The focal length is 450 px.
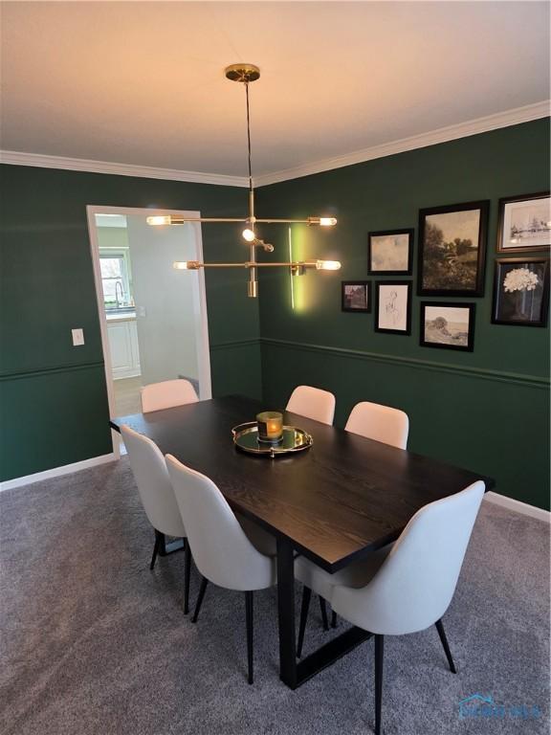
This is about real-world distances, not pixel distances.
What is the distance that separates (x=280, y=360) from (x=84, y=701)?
132 inches

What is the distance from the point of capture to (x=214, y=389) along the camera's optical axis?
15.3ft

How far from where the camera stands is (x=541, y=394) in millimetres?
2773

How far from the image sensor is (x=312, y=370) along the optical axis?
14.3ft

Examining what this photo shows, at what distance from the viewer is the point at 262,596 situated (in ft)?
7.57

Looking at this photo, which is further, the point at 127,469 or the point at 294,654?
the point at 127,469

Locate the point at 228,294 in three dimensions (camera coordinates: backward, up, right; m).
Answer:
(-4.62, 0.74, -0.48)

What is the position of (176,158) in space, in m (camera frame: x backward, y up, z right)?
(-3.54, 1.63, -0.77)

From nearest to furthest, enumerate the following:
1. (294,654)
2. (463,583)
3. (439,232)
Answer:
(294,654), (463,583), (439,232)

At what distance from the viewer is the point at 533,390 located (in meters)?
2.80

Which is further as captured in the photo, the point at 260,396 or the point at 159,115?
the point at 260,396

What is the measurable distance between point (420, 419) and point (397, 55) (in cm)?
239

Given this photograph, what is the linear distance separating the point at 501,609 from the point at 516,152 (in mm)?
2513

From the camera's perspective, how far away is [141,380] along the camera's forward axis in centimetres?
669

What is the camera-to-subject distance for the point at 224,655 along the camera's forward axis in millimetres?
1956

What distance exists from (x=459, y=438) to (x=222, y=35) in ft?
9.06

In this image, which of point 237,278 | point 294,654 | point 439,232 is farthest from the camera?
point 237,278

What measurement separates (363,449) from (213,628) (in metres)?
1.08

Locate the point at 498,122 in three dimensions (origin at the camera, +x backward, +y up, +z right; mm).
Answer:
(-2717, 1466, 1334)

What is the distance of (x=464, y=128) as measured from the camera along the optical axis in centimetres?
287

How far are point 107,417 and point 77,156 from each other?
2098mm

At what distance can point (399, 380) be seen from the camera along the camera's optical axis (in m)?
3.58
